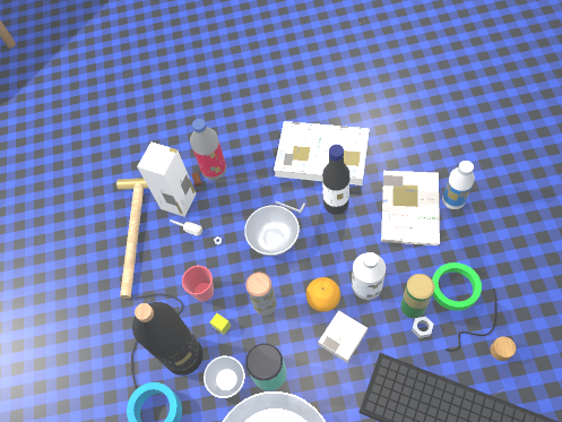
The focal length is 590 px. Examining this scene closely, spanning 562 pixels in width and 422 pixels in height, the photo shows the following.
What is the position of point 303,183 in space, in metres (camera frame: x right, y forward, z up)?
(0.055, 1.461, 0.067)

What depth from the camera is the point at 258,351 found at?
116.5 centimetres

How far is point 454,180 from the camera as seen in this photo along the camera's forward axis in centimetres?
130.9

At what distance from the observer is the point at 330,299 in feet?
4.118

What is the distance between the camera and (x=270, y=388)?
3.976 ft

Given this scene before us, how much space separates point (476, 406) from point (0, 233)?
1.183 m

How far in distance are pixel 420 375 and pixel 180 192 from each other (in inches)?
26.07

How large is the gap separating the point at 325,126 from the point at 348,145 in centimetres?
8.3

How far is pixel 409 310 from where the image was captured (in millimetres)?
1246

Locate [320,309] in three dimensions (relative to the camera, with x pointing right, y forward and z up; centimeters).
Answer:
(8.4, 126.7, -21.1)

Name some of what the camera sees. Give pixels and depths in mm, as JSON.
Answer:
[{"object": "bottle", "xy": [207, 151], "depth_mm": 1373}, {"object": "box", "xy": [167, 179], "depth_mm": 1292}, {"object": "bowl", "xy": [224, 377], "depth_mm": 1252}]

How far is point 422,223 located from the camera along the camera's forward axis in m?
1.377

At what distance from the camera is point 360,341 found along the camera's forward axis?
49.26 inches

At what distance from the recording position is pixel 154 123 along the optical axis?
158.6 cm
